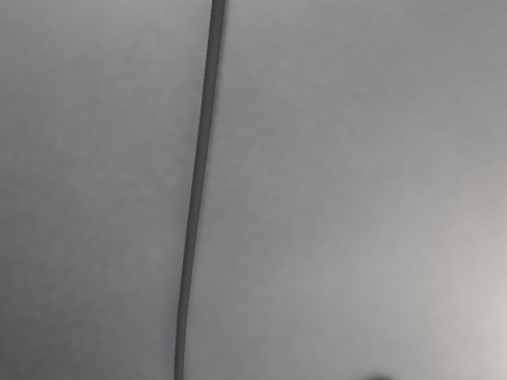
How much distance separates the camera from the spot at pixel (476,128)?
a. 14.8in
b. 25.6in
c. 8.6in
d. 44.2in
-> c. 8.6in
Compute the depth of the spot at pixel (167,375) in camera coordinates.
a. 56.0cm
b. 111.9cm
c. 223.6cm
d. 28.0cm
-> d. 28.0cm
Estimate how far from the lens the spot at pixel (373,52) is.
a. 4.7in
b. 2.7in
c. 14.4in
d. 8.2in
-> d. 8.2in
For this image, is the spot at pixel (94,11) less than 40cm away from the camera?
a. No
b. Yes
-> b. Yes
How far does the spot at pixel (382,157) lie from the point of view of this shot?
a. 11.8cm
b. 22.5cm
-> b. 22.5cm
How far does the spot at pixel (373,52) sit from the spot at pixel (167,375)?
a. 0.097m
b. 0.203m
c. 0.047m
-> b. 0.203m
